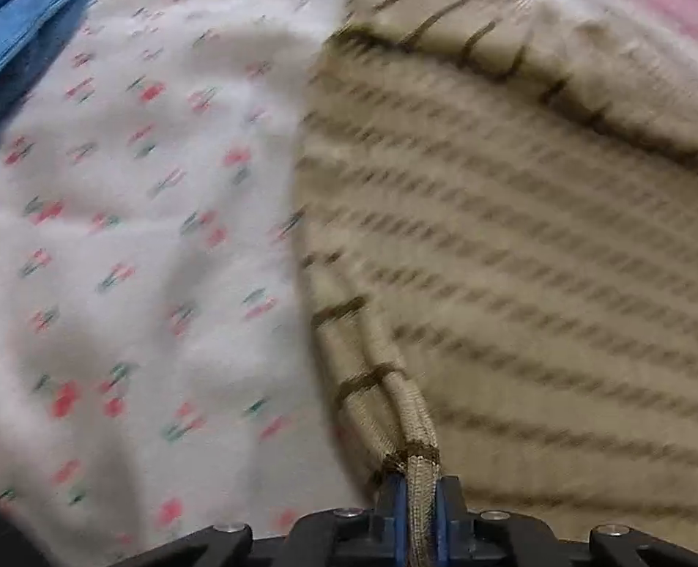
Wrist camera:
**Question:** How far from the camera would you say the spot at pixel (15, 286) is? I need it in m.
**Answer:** Roughly 0.190 metres

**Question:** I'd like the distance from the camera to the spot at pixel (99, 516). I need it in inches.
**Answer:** Roughly 6.1 inches

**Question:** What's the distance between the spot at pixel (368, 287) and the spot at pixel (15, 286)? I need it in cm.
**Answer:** Roughly 14.3 centimetres

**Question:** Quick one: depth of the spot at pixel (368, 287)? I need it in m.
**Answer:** Roughly 0.211 metres

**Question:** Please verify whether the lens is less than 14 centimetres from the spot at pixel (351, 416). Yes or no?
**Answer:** No

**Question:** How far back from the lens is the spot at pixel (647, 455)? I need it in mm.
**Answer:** Roughly 205 millimetres

